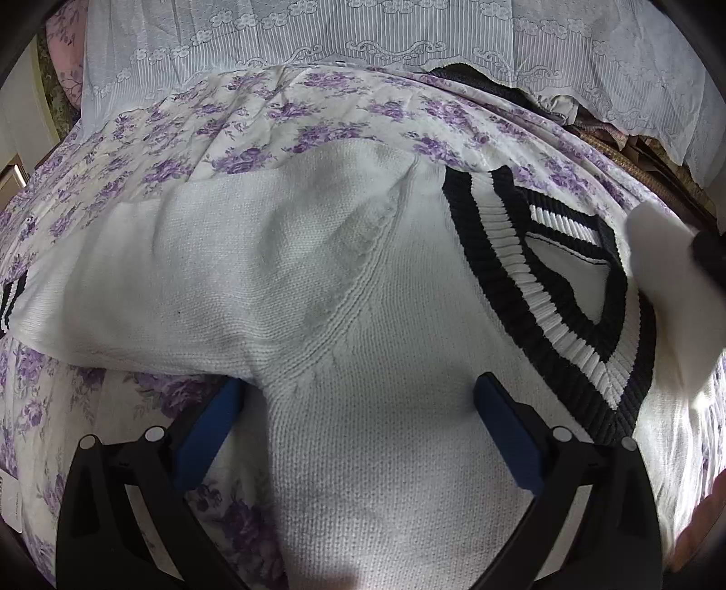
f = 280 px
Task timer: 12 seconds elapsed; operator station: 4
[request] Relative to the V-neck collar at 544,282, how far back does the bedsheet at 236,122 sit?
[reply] Approx. 68 mm
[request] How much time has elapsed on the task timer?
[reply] The task timer shows 12 seconds elapsed.
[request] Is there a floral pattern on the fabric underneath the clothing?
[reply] Yes, there is.
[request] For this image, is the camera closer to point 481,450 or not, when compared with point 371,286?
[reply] Yes
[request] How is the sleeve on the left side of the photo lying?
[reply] It is stretched out to the side across the bed.
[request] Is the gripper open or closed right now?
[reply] It is open.
